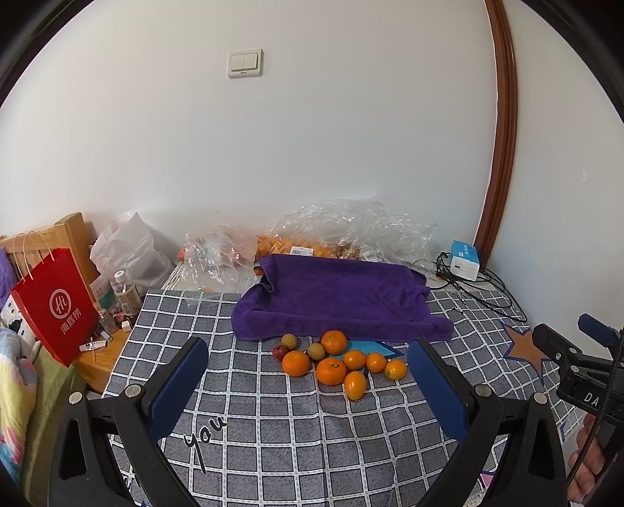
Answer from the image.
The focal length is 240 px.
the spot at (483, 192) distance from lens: 0.624 m
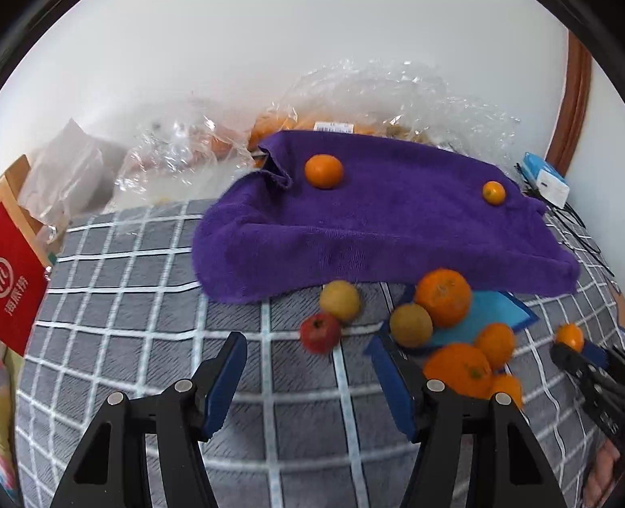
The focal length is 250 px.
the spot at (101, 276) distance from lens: 0.163 m
